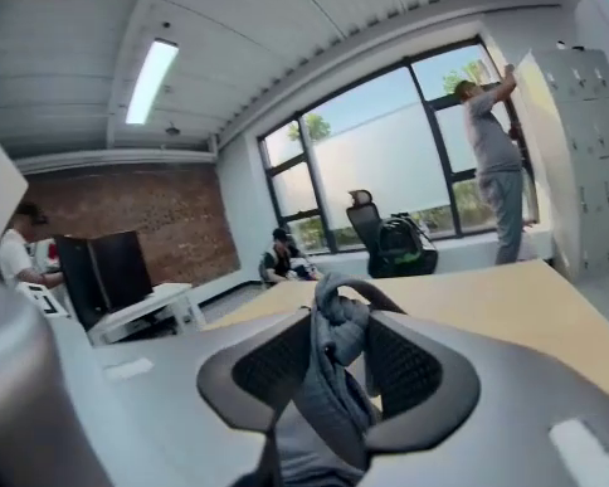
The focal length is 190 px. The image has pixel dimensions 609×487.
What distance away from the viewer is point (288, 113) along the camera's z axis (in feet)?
7.933

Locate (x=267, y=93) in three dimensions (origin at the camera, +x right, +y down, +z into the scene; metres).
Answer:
(-0.591, -2.004, 2.148)

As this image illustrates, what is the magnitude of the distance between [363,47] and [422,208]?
1.903 m

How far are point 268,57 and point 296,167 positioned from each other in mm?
1505

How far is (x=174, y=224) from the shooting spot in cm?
289.3

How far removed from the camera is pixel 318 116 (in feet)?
7.417

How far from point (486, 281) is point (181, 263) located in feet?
11.764

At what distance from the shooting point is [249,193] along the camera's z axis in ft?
9.982

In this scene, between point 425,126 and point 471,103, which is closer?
point 471,103

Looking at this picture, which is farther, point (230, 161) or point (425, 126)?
point (230, 161)

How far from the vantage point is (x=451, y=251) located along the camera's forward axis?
4.824 feet

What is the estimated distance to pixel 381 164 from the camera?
1.954 metres

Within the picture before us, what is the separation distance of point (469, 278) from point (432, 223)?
173.5 centimetres

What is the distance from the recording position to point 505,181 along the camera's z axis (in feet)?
2.382

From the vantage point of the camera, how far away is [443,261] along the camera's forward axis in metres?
1.537

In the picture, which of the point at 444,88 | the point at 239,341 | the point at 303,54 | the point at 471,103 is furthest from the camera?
the point at 303,54

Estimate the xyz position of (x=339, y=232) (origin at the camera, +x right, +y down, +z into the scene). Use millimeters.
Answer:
(477, -154, 2592)

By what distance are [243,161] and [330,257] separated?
2.079 metres

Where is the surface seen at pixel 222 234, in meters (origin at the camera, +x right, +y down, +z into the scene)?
(-1.552, -0.143, 3.532)

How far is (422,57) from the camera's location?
1.225 metres

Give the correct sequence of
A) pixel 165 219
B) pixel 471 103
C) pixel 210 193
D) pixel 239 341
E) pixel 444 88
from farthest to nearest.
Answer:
pixel 210 193 → pixel 165 219 → pixel 444 88 → pixel 471 103 → pixel 239 341

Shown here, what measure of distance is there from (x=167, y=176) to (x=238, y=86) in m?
1.879

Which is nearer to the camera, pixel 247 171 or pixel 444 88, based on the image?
pixel 444 88
